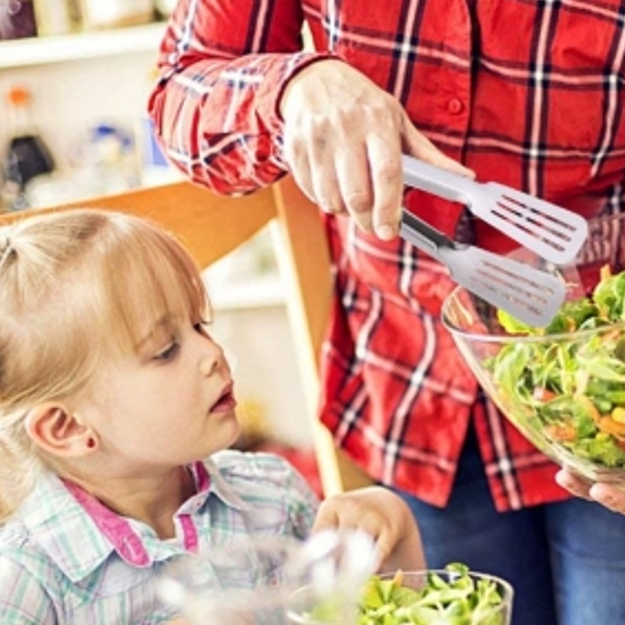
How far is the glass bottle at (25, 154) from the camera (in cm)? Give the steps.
Edge pixels: (22, 84), (22, 208)
True span ≈ 20.6 cm
Span in pixels = 208 - 84 = 124 px
Focal length ≈ 1760 px
Depth = focal length * true span / span in pixels = 1760 * 20.6 / 124 = 292.4 cm
